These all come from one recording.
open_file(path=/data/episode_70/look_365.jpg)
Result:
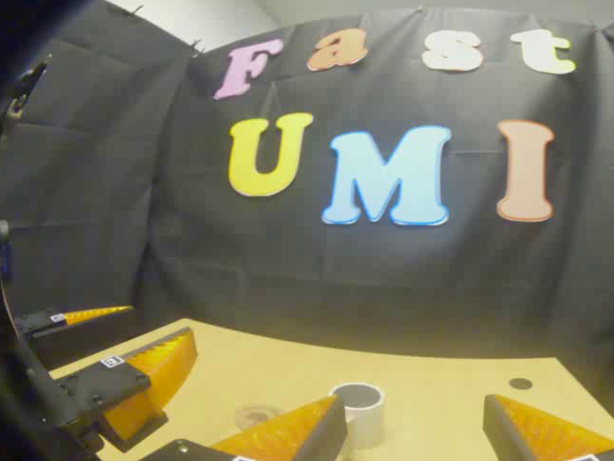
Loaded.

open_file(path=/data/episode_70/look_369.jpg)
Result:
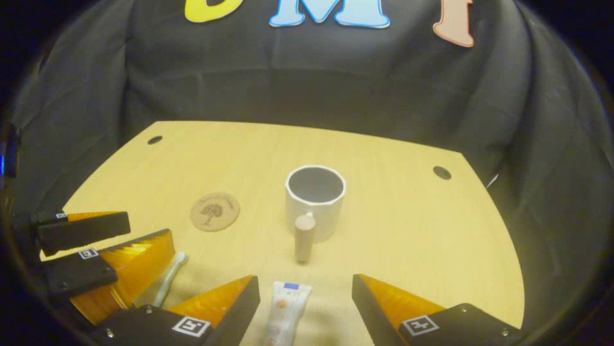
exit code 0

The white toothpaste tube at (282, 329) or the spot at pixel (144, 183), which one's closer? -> white toothpaste tube at (282, 329)
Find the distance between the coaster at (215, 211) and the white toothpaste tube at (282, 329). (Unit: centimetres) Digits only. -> 24.5
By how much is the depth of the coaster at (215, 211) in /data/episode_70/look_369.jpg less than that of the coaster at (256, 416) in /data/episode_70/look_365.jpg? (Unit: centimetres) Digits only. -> 9.9
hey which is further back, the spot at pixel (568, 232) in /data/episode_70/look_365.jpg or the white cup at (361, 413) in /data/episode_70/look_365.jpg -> spot at pixel (568, 232) in /data/episode_70/look_365.jpg
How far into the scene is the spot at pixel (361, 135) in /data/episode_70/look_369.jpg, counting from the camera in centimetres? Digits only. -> 61.4
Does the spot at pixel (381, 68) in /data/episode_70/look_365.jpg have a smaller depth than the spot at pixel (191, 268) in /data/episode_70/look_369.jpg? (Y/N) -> N.
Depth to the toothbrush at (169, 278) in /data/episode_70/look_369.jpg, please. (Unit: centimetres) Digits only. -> 21.3
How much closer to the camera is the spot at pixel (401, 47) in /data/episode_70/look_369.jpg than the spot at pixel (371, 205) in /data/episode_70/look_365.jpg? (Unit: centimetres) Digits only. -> 39.5
